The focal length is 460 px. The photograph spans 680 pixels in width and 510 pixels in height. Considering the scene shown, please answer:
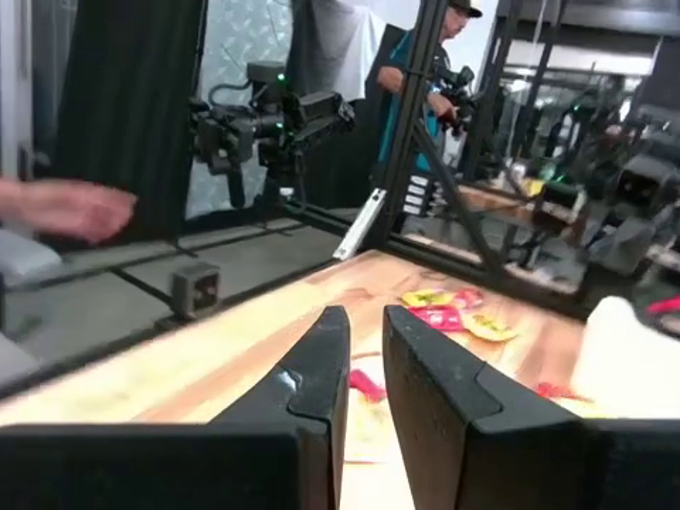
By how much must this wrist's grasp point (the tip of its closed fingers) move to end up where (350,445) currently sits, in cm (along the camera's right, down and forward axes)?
(-0.1, 12.5, 23.7)

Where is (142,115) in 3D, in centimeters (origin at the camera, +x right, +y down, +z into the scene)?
(-95.3, -67.3, 220.2)

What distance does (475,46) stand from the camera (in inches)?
111.11

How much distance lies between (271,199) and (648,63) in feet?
13.359

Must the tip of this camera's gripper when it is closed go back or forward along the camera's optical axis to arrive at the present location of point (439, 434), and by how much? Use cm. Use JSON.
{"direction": "back", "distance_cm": 3.4}

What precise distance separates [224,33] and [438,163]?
2.186 m

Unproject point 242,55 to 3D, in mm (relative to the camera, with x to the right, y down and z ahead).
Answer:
(-563, -1155, 2661)

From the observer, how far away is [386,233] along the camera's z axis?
0.823m

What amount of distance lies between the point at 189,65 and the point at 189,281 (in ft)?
7.398

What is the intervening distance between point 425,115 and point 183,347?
0.537 m

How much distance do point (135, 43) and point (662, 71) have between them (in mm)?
3879

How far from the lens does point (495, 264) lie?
74.6 centimetres

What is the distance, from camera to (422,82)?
740mm

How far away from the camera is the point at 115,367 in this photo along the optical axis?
1.235ft

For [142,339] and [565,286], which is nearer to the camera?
[142,339]

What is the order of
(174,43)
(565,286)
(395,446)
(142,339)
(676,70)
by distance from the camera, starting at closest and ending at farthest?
(395,446) → (142,339) → (565,286) → (174,43) → (676,70)

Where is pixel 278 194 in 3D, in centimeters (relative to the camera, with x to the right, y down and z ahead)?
(-12.5, -12.2, 93.9)

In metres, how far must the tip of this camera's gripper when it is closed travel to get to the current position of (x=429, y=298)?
0.537

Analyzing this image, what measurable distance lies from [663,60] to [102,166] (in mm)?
4138

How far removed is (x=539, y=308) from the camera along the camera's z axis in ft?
2.365

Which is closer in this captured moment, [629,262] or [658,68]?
[629,262]

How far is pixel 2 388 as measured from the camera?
1.079 ft

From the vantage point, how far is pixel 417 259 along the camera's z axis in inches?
31.65

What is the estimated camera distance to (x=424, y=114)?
29.63 inches

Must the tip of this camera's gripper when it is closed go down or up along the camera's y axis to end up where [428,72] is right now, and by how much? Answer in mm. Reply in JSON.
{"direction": "up", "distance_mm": 308}

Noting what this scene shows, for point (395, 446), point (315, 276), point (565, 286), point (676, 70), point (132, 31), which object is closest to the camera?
point (395, 446)

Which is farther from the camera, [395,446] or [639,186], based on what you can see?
[639,186]
